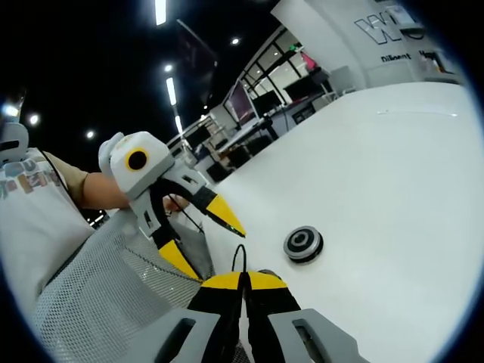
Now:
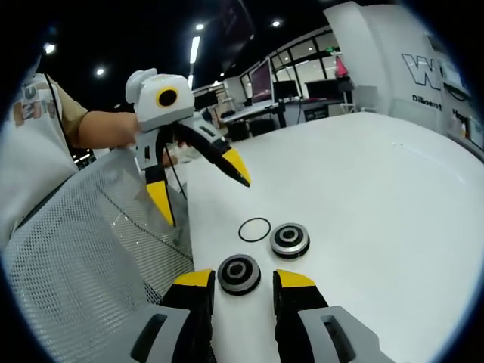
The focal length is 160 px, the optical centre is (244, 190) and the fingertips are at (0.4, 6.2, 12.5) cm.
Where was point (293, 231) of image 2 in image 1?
[303, 234]
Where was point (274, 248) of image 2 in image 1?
[289, 255]
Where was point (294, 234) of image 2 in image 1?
[305, 237]
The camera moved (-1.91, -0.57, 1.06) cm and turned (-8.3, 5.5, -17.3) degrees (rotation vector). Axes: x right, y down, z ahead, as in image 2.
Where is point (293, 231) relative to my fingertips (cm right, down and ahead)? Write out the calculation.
Same point in image 1: (303, 234)
Lens distortion: small
Corrected for the turn = (303, 234) rotated by (8.3, -5.5, 17.3) degrees = (273, 222)
Disparity in x = 273 - 293 = -20 px
Pixels from centre = 273 - 244 = 29 px
Depth = (focal length * move right - pixels from centre * move ahead) / disparity = (160 * (-1.91) - 29 * 1.06) / (-20) = (-305.6 - 30.74) / (-20) = -336.34 / (-20) = 16.8 cm
Right of the camera ~ 5.5 cm
Down from the camera ~ 4.5 cm
From the fingertips = (right, down, depth) - fingertips = (5.5, 4.5, 16.8) - (0.4, 6.2, 12.5) = (5.1, -1.7, 4.3) cm
Would closing now pinch that exact spot? no
